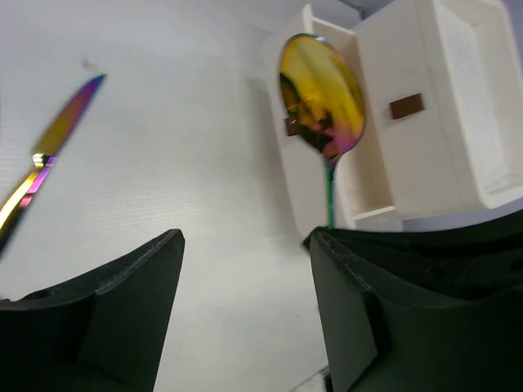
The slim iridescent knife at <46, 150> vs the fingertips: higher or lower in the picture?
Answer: higher
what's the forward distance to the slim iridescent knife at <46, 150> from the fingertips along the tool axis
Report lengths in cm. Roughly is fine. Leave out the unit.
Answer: 15
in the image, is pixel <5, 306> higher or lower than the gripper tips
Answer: lower
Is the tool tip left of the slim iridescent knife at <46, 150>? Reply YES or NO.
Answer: NO
